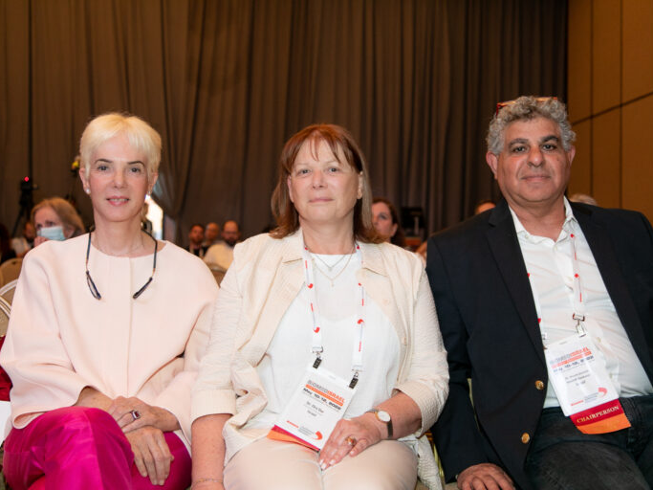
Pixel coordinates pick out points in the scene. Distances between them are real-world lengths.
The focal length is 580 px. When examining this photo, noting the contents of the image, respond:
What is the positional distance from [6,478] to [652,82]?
9.36m

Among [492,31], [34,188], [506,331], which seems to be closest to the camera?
[506,331]

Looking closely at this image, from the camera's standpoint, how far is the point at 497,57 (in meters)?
10.8

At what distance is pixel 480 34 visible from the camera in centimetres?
1072

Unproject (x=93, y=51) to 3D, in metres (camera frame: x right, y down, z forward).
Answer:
(-3.92, -3.25, 9.76)

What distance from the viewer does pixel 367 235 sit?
2.12m

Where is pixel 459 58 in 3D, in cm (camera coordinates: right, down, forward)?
(245, -343, 1068)

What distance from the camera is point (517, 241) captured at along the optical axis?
6.75ft

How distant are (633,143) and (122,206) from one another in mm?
8869

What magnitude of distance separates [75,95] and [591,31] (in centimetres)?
890

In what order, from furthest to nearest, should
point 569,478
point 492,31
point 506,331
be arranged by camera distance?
point 492,31, point 506,331, point 569,478

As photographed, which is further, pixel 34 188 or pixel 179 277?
pixel 34 188

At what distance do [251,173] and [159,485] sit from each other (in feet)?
29.0

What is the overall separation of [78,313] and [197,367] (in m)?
0.43

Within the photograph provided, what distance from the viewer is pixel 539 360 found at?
6.06 ft

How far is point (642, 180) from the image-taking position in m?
8.74

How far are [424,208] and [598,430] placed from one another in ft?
29.7

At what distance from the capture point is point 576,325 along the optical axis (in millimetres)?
1961

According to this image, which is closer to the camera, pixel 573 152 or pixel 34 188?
pixel 573 152

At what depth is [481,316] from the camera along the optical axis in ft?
6.35

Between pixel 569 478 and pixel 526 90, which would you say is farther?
pixel 526 90

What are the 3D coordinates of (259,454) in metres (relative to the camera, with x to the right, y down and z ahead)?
(-0.19, 0.58, 1.62)

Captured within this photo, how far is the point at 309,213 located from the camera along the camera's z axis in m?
1.95
